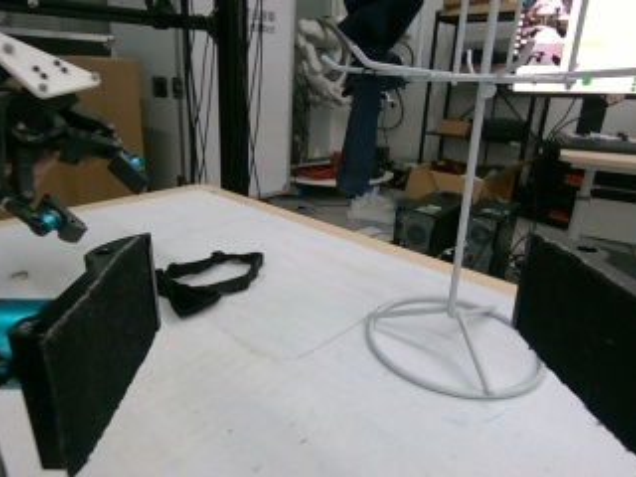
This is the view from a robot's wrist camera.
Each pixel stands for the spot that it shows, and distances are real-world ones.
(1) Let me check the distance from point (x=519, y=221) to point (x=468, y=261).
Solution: 1.07 m
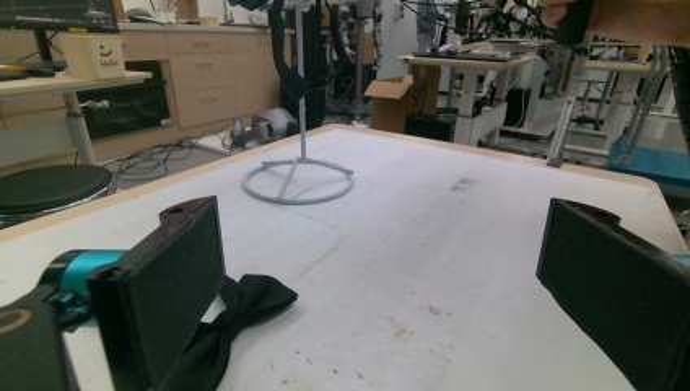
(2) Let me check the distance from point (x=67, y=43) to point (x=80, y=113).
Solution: 0.48 m
